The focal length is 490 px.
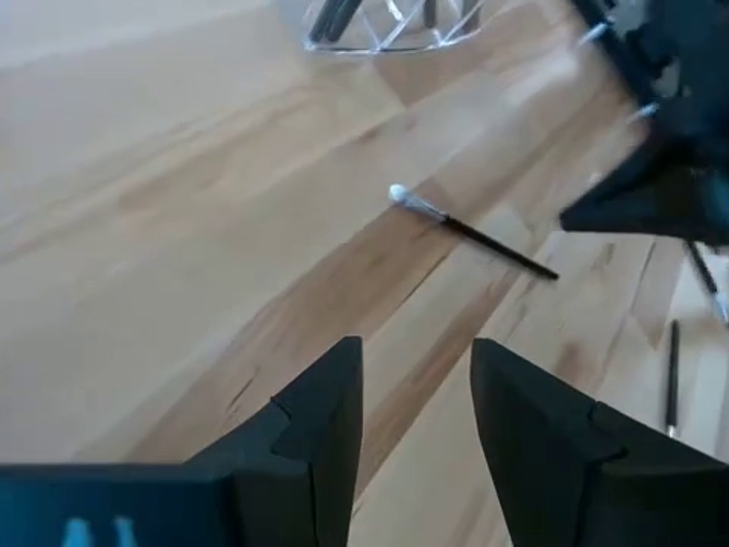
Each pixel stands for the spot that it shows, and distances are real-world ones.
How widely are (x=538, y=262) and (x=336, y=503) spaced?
0.973ft

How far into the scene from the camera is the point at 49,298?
173 millimetres

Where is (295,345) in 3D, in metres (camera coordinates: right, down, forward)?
(-0.030, 0.032, 0.217)

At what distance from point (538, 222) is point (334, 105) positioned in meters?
0.17

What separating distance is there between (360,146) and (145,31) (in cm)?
12.0

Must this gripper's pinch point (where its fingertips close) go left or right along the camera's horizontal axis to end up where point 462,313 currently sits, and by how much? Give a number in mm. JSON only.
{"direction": "right", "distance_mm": 42}

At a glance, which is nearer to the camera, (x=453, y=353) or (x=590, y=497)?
(x=590, y=497)

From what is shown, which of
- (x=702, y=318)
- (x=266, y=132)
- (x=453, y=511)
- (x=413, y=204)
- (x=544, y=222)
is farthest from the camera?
(x=702, y=318)

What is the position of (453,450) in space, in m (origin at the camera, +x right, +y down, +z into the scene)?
(0.044, 0.088, 0.242)

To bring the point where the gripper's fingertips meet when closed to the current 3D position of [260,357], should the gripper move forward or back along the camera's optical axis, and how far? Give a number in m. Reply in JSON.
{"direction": "forward", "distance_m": 0.097}

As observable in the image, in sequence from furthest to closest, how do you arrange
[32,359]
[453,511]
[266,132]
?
[266,132] → [453,511] → [32,359]

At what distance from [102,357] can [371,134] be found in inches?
7.43

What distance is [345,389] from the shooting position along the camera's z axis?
0.08 meters

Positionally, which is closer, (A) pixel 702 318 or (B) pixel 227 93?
(B) pixel 227 93

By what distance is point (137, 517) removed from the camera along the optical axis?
35mm

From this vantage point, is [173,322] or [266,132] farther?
[266,132]

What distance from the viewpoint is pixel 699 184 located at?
222 millimetres

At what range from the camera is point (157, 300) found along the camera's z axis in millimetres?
192

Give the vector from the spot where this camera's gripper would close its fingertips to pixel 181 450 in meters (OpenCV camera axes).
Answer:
(-0.079, 0.044, 0.069)

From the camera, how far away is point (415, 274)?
10.66 inches

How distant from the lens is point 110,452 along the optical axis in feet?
0.54

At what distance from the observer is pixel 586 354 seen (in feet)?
1.08

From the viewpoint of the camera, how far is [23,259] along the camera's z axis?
0.17 meters

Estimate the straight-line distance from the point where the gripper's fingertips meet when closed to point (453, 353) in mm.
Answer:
162

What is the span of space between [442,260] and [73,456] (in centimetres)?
20.0

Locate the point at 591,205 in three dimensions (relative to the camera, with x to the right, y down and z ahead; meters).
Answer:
(0.125, -0.037, 0.266)

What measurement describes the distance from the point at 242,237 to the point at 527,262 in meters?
0.20
